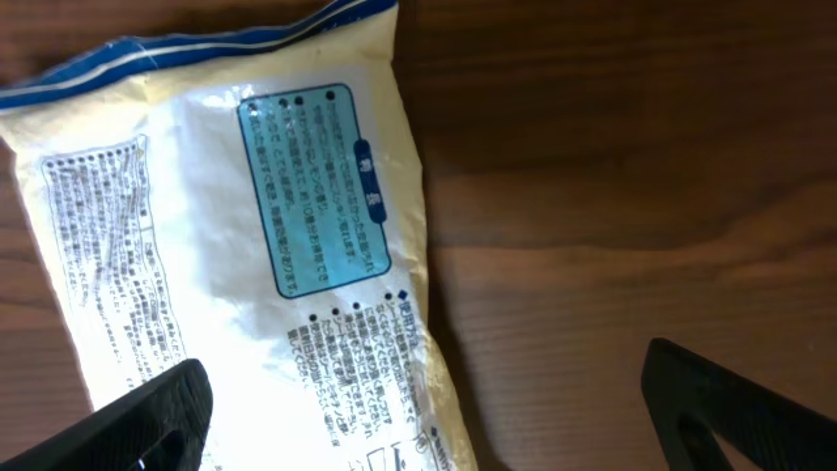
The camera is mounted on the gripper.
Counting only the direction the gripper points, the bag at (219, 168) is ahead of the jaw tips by 5.1 centimeters.
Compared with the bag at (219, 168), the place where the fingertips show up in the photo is lower.
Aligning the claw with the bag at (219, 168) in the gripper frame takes 5.9 centimeters to the left and 3.6 centimeters up.
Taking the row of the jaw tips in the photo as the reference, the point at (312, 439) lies below it.
